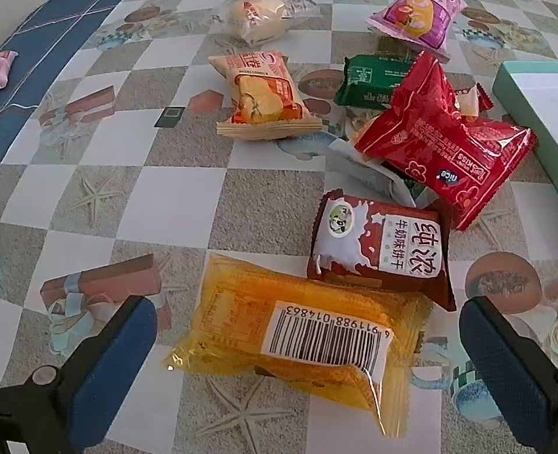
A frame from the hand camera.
lens-to-point at x=145, y=61 distance ... 0.33 metres
the round bun near x=255, y=14 z distance from camera ... 0.27 metres
straight-line distance the orange packet near x=302, y=338 to the round bun near x=255, y=14 ... 0.27 metres
straight-line distance the pink packet near x=416, y=11 to the bright red bag near x=448, y=139 ... 0.12 metres
Euclidean the orange-cream packet near x=261, y=93–the dark red biscuit packet near x=384, y=250 ... 0.13 metres
the bright red bag near x=448, y=139 depth estimate ... 0.16 metres
